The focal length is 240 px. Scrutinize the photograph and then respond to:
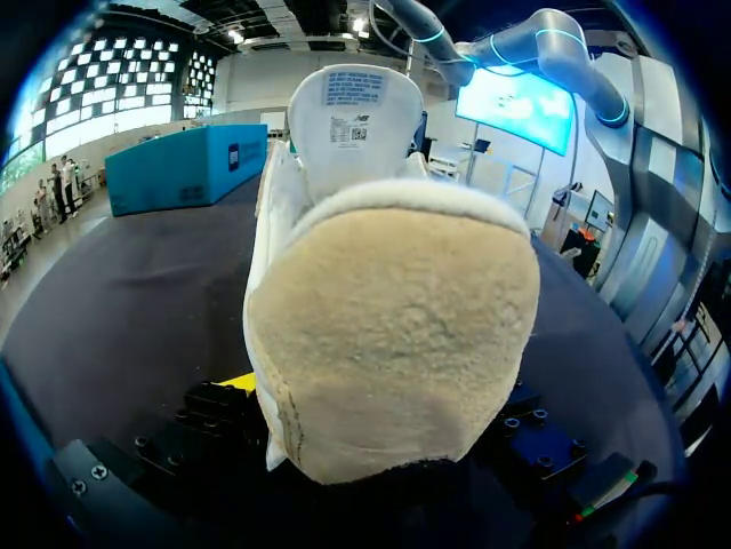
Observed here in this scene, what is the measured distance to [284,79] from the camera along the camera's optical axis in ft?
12.041

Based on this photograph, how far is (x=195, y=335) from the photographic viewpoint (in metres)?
0.135

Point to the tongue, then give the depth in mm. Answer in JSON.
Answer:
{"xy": [355, 114], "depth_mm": 95}

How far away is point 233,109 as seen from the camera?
4012 mm

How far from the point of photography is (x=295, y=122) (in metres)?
0.089

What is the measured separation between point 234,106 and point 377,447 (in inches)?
253.64

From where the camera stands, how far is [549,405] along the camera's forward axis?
0.380 feet

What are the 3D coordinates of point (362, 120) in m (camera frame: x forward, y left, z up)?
(0.097, 0.000, 0.076)

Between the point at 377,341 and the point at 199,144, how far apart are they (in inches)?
16.41

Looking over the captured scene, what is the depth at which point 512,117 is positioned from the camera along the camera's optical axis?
1346 mm

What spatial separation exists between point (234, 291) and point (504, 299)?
0.192 m

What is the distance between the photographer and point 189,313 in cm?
15.0

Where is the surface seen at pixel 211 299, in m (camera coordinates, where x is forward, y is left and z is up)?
(0.167, 0.122, -0.015)

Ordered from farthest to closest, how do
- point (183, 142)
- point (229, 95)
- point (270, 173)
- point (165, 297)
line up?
1. point (229, 95)
2. point (183, 142)
3. point (165, 297)
4. point (270, 173)

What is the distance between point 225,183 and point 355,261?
459 mm

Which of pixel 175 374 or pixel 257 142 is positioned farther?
pixel 257 142

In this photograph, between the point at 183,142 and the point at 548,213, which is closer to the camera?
the point at 183,142

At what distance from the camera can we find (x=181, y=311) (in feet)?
0.490
